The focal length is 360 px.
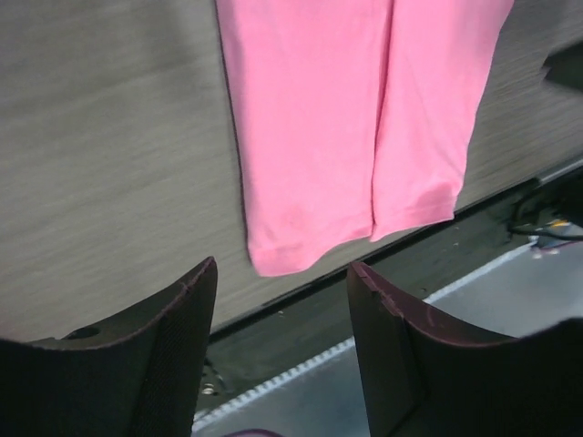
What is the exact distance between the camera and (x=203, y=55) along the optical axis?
214 mm

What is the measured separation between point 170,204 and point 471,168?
305 mm

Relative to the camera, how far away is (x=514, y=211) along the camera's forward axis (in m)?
0.452

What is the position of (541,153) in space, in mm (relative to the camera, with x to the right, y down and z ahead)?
(294, -79, 418)

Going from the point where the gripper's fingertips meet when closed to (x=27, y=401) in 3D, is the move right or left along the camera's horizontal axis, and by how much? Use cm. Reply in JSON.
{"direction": "left", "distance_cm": 3.0}

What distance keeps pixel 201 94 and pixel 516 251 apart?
49.1 cm

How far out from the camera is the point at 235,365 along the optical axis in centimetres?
37.5

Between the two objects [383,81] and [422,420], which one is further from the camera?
[383,81]

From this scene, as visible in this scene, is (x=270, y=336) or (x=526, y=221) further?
(x=526, y=221)

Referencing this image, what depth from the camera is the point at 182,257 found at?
0.922ft

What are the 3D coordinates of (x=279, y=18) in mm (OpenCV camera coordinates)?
(-8, -126, 221)

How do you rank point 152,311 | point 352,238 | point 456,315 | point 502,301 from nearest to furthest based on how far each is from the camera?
point 152,311 → point 352,238 → point 456,315 → point 502,301

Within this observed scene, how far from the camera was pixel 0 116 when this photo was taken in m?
0.187

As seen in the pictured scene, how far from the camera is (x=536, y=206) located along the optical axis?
18.04 inches

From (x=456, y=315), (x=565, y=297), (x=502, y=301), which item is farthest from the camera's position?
(x=565, y=297)

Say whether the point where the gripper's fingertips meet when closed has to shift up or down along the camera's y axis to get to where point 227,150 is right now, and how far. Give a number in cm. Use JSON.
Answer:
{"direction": "up", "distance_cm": 6.7}

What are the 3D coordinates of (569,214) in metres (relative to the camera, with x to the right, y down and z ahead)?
(0.360, -0.008, 0.459)

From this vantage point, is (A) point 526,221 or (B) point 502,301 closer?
(A) point 526,221

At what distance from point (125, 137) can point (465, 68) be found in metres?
0.276

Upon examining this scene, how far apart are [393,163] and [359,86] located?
0.084 metres

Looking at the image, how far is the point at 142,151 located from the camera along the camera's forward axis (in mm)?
228

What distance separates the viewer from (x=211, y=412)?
0.401 m

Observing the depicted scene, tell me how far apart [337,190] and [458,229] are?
0.196 meters

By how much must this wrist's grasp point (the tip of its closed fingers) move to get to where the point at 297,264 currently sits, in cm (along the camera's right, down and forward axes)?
(0.8, 2.0, 16.7)

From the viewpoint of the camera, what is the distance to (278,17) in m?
0.220

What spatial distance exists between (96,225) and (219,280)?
111 mm

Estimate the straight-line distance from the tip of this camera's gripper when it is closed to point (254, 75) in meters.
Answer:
0.142
